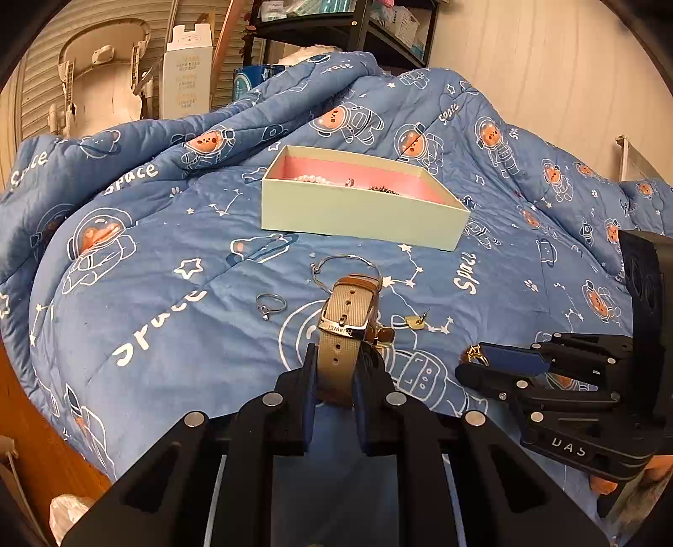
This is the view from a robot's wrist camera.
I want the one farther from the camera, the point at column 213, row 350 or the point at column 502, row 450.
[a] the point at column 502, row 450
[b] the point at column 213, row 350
b
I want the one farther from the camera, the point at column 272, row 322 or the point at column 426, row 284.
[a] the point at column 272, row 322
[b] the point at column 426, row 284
b
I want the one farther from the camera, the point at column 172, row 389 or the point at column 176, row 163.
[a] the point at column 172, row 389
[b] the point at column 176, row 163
b
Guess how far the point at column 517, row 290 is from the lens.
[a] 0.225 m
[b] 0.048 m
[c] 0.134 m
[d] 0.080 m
a
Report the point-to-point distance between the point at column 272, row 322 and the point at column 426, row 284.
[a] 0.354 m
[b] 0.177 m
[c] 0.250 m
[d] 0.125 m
d
